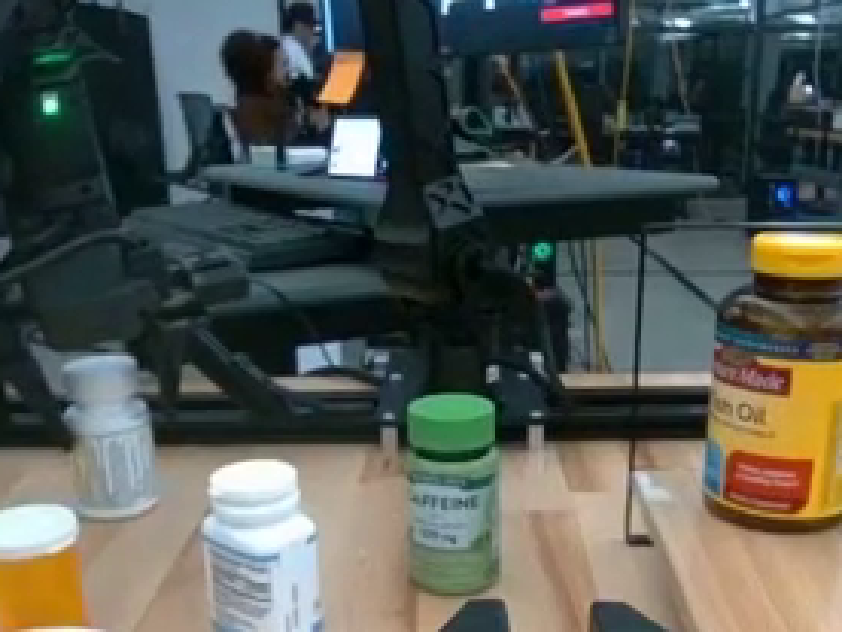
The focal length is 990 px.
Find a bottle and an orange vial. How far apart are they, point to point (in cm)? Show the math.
Bottle: at (791, 323), depth: about 44.3 cm
Orange vial: at (22, 539), depth: about 42.7 cm
Difference in the image plane: about 35.2 cm
Depth difference = 44.3 - 42.7 = 1.6 cm
Straight-line distance = sqrt(difference in the image plane^2 + depth difference^2) = sqrt(35.2^2 + 1.6^2) = 35.2 cm
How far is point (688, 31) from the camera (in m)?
4.384
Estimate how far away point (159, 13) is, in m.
4.830
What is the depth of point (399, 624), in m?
0.486
